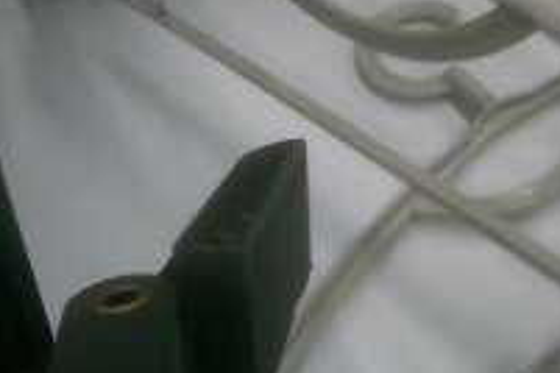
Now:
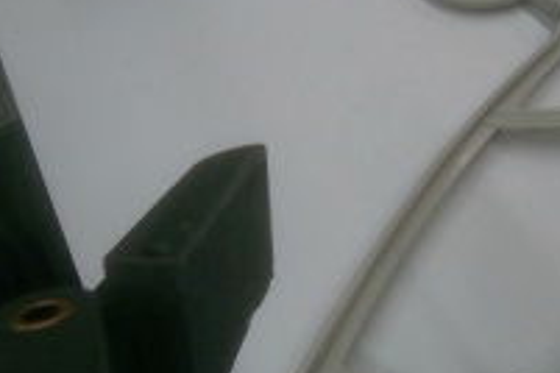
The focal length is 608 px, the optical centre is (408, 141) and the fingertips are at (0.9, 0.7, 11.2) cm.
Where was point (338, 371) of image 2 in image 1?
out of view
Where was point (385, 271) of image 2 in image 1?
[311, 329]
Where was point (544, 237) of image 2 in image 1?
[445, 306]
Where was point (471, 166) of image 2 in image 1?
[390, 241]
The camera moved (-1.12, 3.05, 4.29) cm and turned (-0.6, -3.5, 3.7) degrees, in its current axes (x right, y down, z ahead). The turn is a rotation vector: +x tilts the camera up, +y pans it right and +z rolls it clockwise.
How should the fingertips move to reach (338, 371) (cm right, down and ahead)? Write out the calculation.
In image 1: out of view, so can't triangulate
Depth ≈ 17.3 cm
Right of the camera = (x - centre x) * depth / focal length = (338 - 408) * 17.3 / 608 = -2.0 cm
Down from the camera = (y - centre y) * depth / focal length = (371 - 141) * 17.3 / 608 = 6.5 cm
From the fingertips = (right, down, depth) - fingertips = (-2.0, 6.5, 17.3) - (0.9, 0.7, 11.2) = (-2.9, 5.8, 6.1) cm
Would closing now pinch that exact spot? no
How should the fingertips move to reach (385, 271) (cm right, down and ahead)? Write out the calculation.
In image 1: (311, 329)
Lens distortion: small
Corrected for the turn = (311, 329) rotated by (0.6, 3.5, -3.7) degrees = (361, 325)
Parallax in y = 325 - 271 = 54 px
Pixels from centre = 325 - 141 = 184 px
Depth = (focal length * move down - pixels from centre * move ahead) / parallax = (608 * 3.05 - 184 * 4.29) / 54 = (1854.4 - 789.36) / 54 = 1065.04 / 54 = 19.7 cm
Right of the camera = (x - centre x) * depth / focal length = (385 - 408) * 19.7 / 608 = -0.7 cm
Down from the camera = (y - centre y) * depth / focal length = (271 - 141) * 19.7 / 608 = 4.2 cm
From the fingertips = (right, down, depth) - fingertips = (-0.7, 4.2, 19.7) - (0.9, 0.7, 11.2) = (-1.6, 3.5, 8.5) cm
Would closing now pinch that exact spot? no
